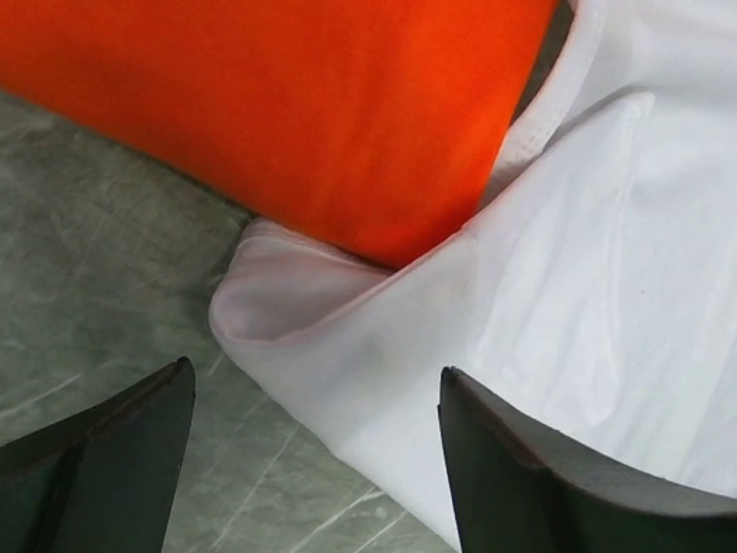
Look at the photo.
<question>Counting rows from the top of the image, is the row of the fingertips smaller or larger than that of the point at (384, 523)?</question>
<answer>smaller</answer>
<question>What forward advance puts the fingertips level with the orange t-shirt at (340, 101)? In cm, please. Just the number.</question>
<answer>6</answer>
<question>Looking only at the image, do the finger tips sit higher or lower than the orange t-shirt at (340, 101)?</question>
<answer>lower</answer>
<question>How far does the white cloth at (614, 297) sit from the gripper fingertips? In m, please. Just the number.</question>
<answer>0.21</answer>
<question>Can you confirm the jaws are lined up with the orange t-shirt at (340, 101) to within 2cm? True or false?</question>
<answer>false</answer>
